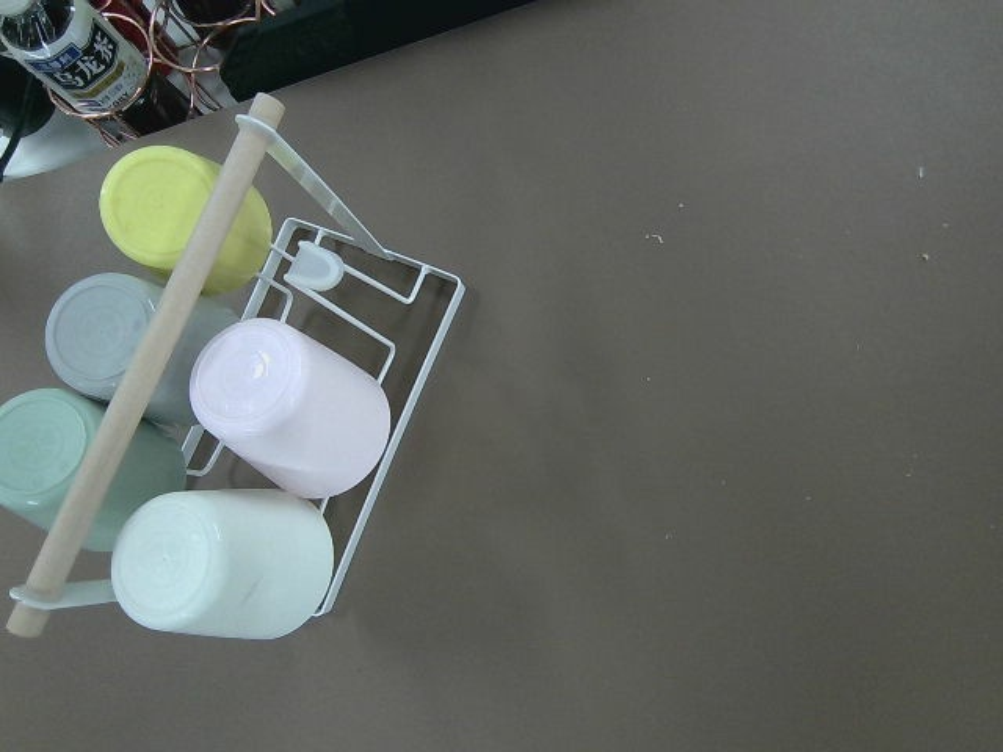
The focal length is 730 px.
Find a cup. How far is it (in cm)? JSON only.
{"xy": [228, 563], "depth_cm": 30.7}
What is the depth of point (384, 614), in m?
0.450
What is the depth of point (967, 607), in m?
0.404
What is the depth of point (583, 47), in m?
0.498
